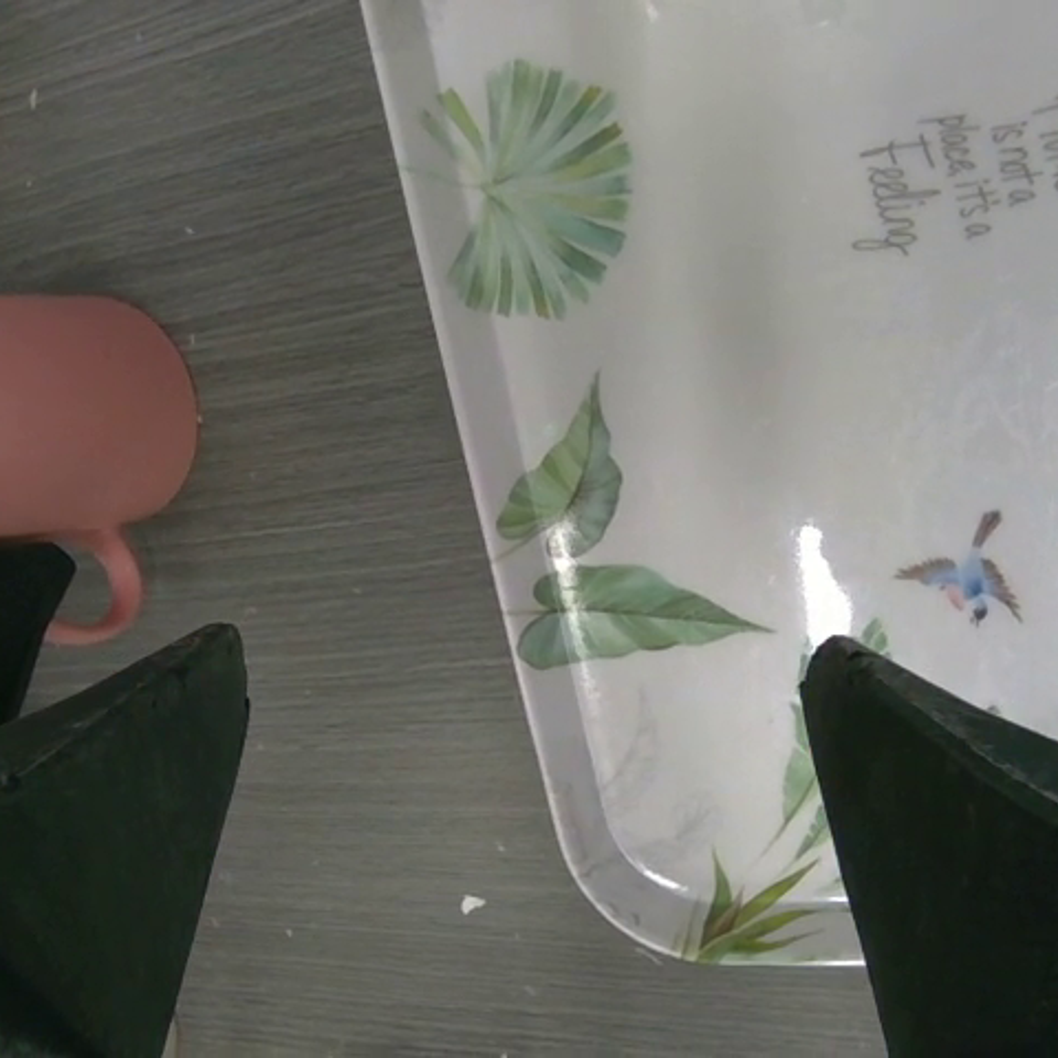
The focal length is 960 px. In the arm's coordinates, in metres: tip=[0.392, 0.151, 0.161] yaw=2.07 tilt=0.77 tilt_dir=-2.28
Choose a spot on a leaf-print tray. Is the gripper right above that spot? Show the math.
Leaf-print tray: pixel (959, 309)
Spot straight below the gripper: (685, 527)
Error right in the picture ≈ 0.070 m
Error up in the picture ≈ 0.060 m
Picture right, in the arm's axes = (cos(yaw), sin(yaw)) = (cos(2.07), sin(2.07)) = (-0.479, 0.878)
Picture up, in the arm's axes = (-sin(yaw), cos(yaw)) = (-0.878, -0.479)
Move = error right · picture right + error up · picture up = 0.070 · (-0.479, 0.878) + 0.060 · (-0.878, -0.479) = (-0.086, 0.033) m
Target = tip + move = (0.392, 0.151) + (-0.086, 0.033) = (0.306, 0.184) m
Length of the move = √((-0.086)² + 0.033²) = 0.092 m
Lined up (within 0.02 m)? 0.092 ≥ 0.02, so no
